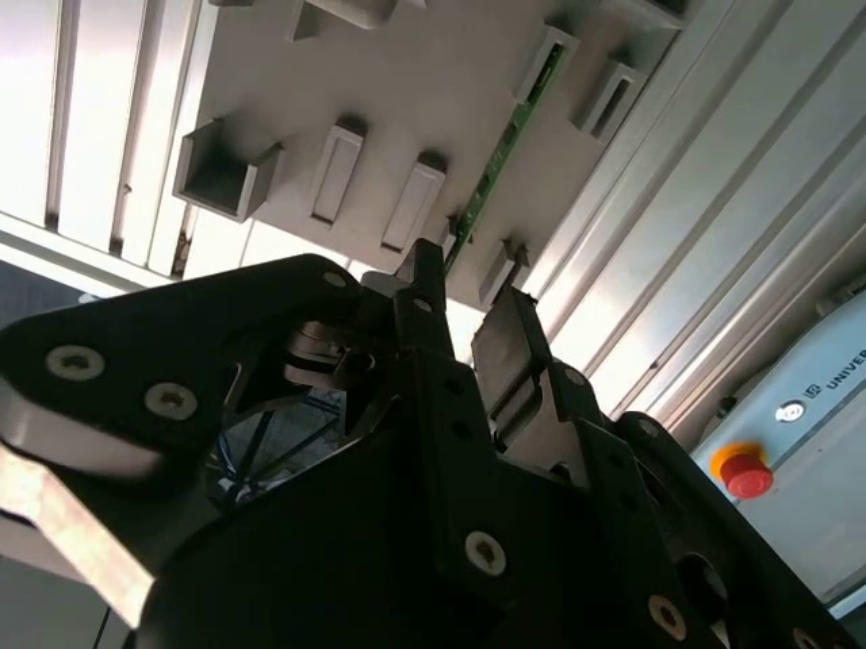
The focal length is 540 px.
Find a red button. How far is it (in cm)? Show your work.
Pixel: (747, 479)
Edge pixels: (728, 459), (763, 494)
Span in the image = √((763 - 728)² + (494 - 459)²) = 49 px
Real span ≈ 3.0 cm
Depth = focal length × real span / span in the image = 540 × 3.0 / 49 = 33.1 cm
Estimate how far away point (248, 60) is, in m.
0.27
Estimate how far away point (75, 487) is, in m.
0.06
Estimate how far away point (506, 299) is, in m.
0.16
